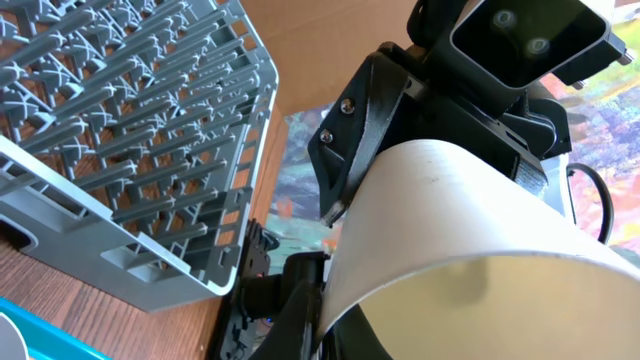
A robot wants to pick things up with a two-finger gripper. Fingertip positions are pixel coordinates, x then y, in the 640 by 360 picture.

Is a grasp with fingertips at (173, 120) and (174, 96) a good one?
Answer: No

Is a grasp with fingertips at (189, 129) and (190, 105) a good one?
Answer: Yes

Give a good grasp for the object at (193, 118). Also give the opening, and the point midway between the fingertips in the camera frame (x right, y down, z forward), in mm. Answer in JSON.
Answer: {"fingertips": [[183, 106], [193, 129]], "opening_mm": 34, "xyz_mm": [-186, -89, 456]}

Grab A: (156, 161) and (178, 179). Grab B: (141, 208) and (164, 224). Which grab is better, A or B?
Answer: A

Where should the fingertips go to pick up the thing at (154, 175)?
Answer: [[154, 161], [177, 183]]

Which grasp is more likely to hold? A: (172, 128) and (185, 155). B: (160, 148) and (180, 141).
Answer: A

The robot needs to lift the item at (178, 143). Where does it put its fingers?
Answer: [[168, 123], [183, 162]]

